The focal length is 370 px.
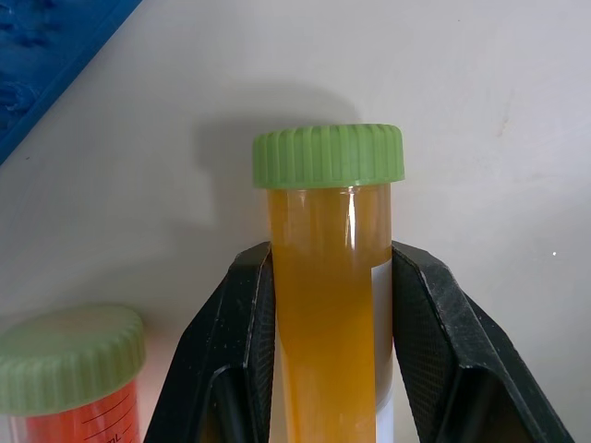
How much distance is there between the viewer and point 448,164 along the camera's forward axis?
9.7 cm

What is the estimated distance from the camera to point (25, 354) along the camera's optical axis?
0.088 m

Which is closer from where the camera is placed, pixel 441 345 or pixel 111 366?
pixel 441 345

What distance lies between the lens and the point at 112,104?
0.327 feet

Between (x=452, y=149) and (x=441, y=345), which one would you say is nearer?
(x=441, y=345)

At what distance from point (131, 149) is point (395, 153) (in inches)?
2.80

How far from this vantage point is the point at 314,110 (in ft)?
0.310

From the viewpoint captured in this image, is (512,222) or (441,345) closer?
(441,345)

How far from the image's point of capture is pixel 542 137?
9.8 centimetres

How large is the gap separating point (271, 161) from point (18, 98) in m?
0.065

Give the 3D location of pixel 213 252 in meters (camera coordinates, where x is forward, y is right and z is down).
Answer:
(0.100, -0.022, 0.008)

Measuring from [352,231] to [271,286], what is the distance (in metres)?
0.025

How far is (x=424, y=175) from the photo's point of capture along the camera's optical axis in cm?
9.6

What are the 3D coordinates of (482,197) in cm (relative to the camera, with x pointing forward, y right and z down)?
(9.9, 5.1, -0.7)

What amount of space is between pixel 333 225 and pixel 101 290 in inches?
2.90

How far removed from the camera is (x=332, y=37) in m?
0.094

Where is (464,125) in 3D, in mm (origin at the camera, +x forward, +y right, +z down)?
(97, 45, -26)

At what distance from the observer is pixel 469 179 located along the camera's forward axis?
98mm

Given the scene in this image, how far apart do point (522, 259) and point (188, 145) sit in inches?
3.84

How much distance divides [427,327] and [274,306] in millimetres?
39

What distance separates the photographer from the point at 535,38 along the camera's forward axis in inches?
3.68
